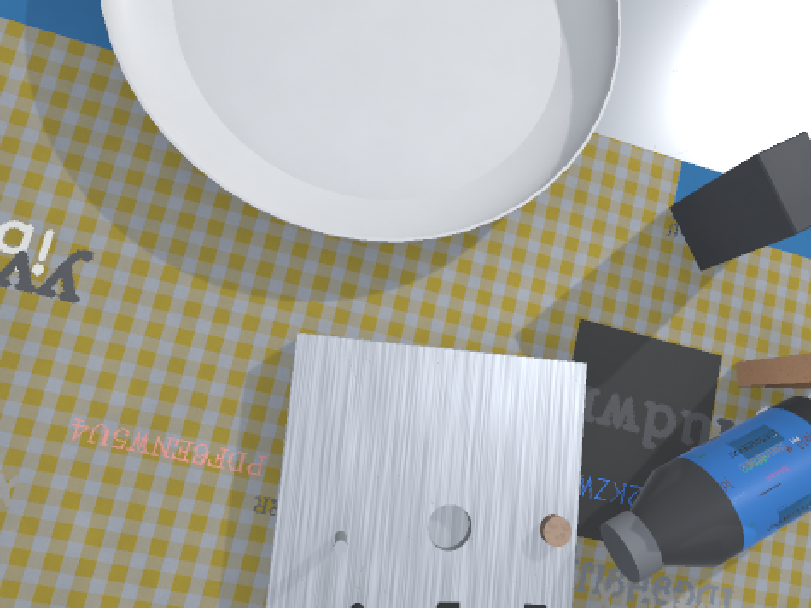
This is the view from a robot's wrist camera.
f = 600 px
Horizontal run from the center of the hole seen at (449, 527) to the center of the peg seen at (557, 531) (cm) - 5 cm
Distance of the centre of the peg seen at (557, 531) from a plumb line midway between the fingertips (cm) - 7 cm
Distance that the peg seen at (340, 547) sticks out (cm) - 2 cm
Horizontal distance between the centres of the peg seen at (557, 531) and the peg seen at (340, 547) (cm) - 10 cm
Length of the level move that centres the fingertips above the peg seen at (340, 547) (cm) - 3 cm
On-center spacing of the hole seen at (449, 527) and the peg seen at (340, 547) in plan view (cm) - 5 cm
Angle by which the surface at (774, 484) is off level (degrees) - 8°
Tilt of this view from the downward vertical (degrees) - 12°
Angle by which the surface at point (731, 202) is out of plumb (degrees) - 0°
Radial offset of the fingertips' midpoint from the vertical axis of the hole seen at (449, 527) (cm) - 2 cm
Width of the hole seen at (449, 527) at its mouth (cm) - 2 cm
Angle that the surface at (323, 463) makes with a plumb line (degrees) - 90°
